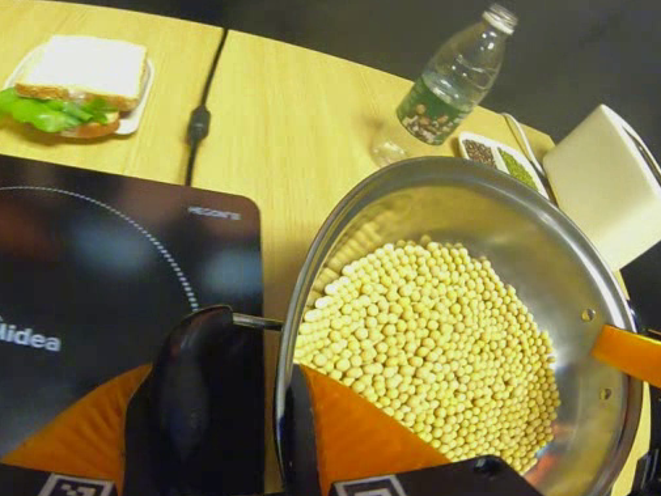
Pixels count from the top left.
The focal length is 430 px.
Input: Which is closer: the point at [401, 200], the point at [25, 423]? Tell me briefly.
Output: The point at [25, 423], by the look of it.
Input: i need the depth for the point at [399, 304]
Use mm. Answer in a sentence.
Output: Its depth is about 229 mm.
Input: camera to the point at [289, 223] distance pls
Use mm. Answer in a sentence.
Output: It's about 344 mm away.
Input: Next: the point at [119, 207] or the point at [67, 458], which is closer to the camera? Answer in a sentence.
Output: That's the point at [67, 458].
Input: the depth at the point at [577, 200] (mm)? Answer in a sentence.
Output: It's 569 mm away.
